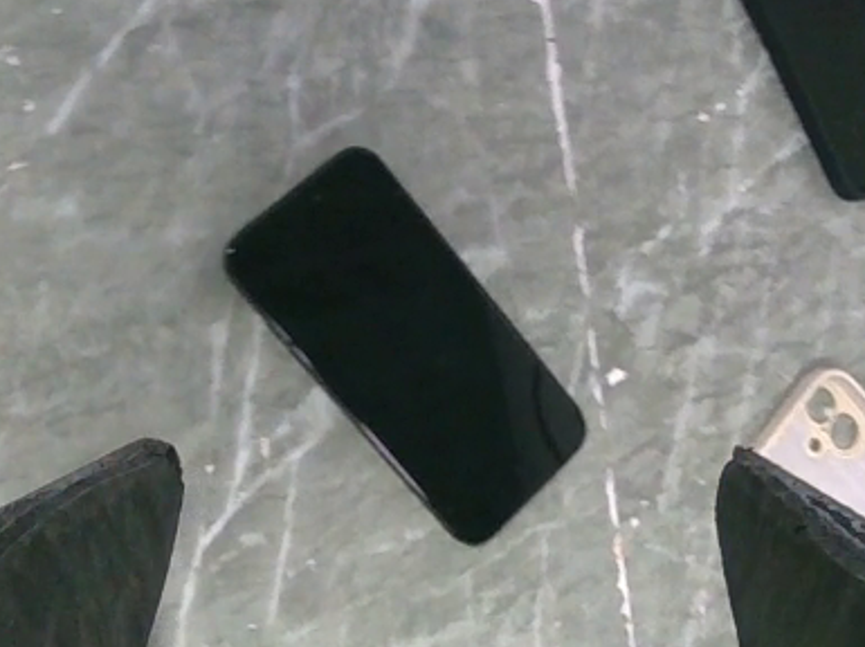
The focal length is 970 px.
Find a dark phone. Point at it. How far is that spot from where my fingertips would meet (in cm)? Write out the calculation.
Where the fingertips would meet: at (443, 461), depth ≈ 14.9 cm
Dark phone: at (349, 272), depth ≈ 35.4 cm
Forward = object depth - fingertip depth = 35.4 - 14.9 = 20.5 cm
Right of the fingertips ≈ -4.2 cm
Down from the fingertips ≈ -4.5 cm
Straight-line distance = √(forward² + right² + down²) = √(20.5² + (-4.2)² + (-4.5)²) = 21.4 cm
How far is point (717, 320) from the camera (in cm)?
42.1
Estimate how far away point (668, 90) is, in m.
0.42
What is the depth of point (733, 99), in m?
0.43
